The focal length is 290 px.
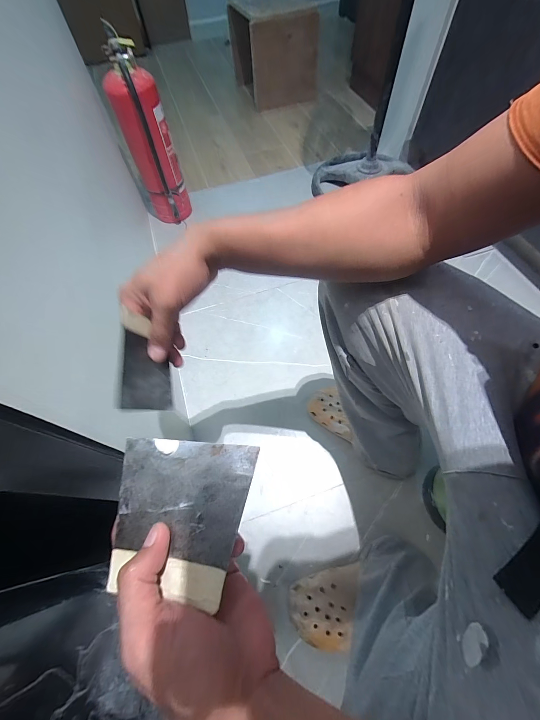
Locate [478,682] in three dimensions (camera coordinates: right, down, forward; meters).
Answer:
(0.140, 0.216, 0.192)

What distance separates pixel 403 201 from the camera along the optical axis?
0.272 m

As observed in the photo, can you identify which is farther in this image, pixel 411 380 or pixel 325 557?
pixel 325 557

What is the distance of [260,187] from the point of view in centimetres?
120.4

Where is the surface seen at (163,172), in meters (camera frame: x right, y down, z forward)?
(-0.362, -0.638, 0.974)

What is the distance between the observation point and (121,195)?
1144 millimetres

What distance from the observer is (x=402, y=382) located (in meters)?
0.350

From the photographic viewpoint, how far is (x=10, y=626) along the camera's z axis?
0.180 m

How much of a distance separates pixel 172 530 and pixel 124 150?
1.227 meters

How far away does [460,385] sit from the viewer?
0.287 meters

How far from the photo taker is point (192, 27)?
6.299 ft

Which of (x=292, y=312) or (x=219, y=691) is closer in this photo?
(x=219, y=691)

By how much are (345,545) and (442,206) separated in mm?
620

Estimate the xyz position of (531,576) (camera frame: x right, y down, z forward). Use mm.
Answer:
(189, 157, 208)

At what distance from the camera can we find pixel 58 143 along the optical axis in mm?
958

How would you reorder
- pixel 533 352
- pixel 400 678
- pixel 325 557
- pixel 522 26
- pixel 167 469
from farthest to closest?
pixel 522 26 → pixel 325 557 → pixel 533 352 → pixel 400 678 → pixel 167 469

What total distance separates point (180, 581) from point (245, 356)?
2.128 ft

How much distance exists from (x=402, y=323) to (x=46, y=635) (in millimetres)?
389

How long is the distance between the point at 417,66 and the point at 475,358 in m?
1.130

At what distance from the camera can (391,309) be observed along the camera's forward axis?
0.327 meters

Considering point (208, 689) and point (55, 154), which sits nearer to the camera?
point (208, 689)

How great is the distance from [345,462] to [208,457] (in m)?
0.536

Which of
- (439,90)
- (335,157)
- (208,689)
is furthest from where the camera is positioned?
(335,157)
